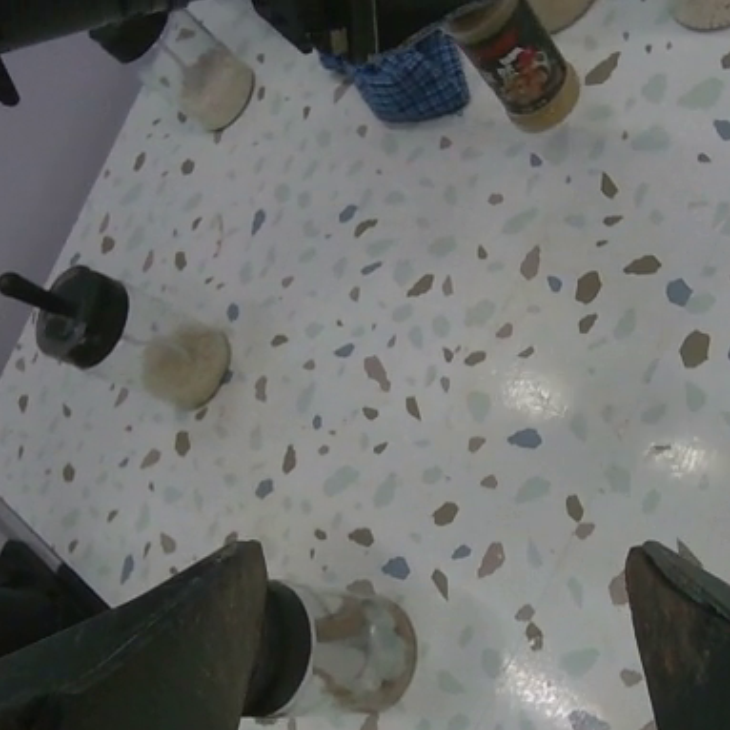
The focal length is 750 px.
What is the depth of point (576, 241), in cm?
41.5
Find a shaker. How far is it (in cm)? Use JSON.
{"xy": [101, 326], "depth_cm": 45.6}
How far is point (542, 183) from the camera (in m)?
0.44
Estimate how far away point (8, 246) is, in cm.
69.5
